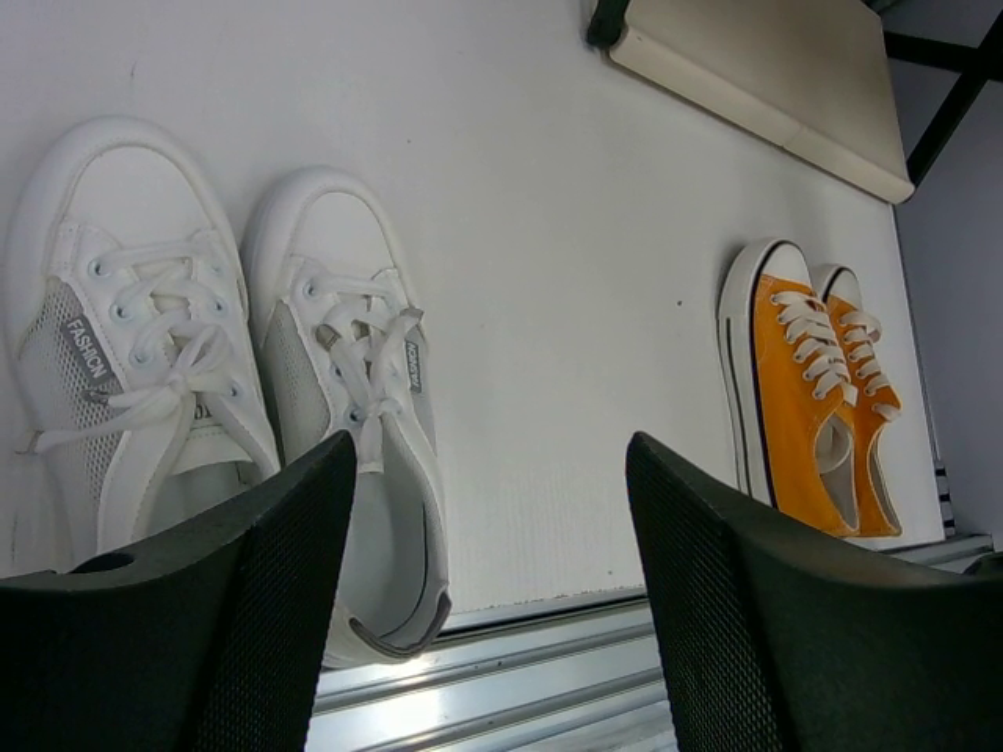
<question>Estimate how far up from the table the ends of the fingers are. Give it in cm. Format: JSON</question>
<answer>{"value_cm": 18.5}</answer>
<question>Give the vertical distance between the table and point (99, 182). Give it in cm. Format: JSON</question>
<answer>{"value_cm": 4.7}</answer>
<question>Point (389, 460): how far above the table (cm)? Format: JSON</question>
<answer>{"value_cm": 6.7}</answer>
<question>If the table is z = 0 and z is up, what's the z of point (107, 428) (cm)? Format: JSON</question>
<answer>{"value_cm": 6.8}</answer>
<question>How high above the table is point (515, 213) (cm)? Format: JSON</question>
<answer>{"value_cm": 0.0}</answer>
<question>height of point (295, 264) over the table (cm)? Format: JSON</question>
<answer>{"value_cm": 4.7}</answer>
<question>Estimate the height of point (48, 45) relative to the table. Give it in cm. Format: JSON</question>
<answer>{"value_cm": 0.0}</answer>
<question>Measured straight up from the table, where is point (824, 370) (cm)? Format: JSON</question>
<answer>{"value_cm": 6.4}</answer>
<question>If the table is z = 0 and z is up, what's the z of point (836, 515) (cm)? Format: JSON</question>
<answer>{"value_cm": 6.7}</answer>
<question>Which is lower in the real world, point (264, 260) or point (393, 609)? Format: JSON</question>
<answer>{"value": "point (264, 260)"}</answer>
